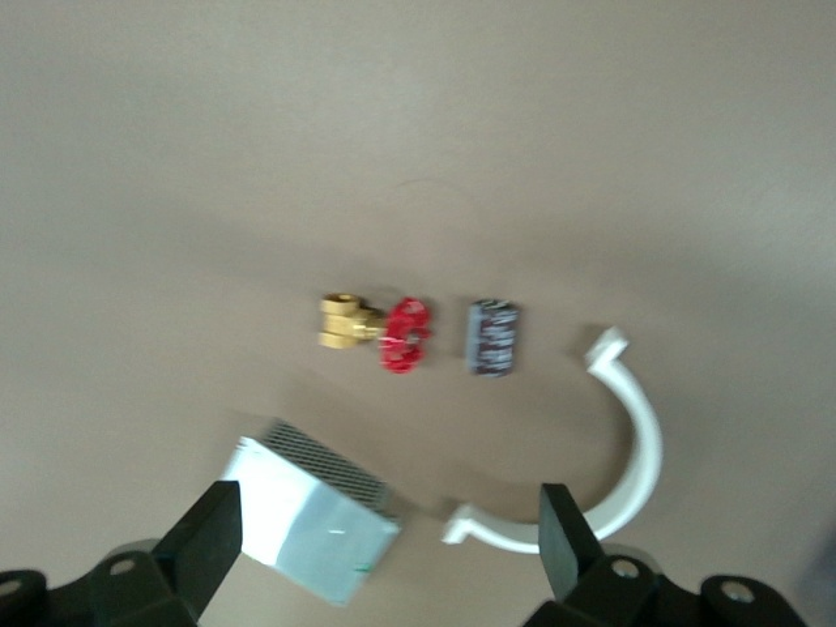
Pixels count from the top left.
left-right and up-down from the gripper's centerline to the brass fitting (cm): 4 to the left / 4 up
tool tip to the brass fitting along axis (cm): 18
